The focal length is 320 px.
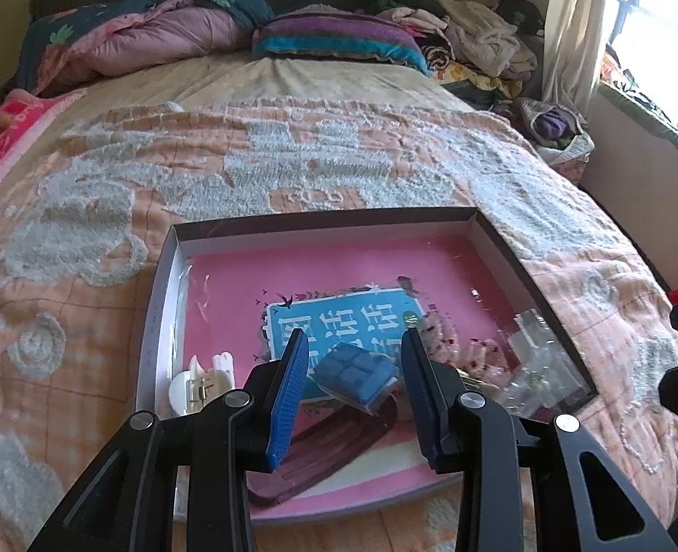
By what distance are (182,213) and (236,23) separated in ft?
3.194

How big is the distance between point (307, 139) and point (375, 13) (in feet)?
4.539

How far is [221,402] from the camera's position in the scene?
7.7cm

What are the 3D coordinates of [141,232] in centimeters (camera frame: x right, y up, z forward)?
(-20.1, 4.2, 28.3)

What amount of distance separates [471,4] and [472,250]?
6.106 feet

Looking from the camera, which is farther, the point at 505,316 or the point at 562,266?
the point at 562,266

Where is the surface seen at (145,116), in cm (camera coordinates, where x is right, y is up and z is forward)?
(-34.9, 27.8, 45.2)

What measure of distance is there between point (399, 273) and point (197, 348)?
0.591 ft

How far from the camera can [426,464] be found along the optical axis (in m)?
0.174

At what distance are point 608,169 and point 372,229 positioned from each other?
5.581 feet

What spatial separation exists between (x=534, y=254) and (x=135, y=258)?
42.3 centimetres

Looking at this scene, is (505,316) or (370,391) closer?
(370,391)

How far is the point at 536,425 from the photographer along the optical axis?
0.216ft

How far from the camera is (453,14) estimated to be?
121.8 cm

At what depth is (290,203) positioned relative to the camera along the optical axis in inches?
13.40

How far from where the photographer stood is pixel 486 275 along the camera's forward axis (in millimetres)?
294

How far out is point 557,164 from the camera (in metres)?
1.125

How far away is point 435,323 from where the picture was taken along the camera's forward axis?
226mm

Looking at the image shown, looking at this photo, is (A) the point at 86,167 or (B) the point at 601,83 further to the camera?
(B) the point at 601,83

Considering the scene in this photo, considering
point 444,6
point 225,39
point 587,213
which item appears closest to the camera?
point 587,213

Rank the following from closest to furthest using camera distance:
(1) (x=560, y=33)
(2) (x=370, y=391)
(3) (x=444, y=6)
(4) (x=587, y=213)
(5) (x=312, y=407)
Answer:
(2) (x=370, y=391), (5) (x=312, y=407), (4) (x=587, y=213), (1) (x=560, y=33), (3) (x=444, y=6)

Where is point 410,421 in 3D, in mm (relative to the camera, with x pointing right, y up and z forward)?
(45, -94, 190)

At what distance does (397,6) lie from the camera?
3.786 feet
